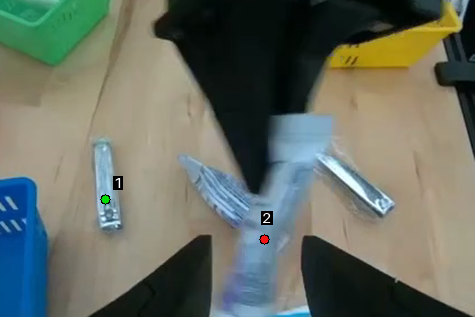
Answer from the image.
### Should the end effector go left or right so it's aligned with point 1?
The answer is left.

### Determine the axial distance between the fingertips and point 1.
Close to 0.147 m.

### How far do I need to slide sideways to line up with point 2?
0.004 m right, approximately.

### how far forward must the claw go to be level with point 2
Approximately 0.026 m.

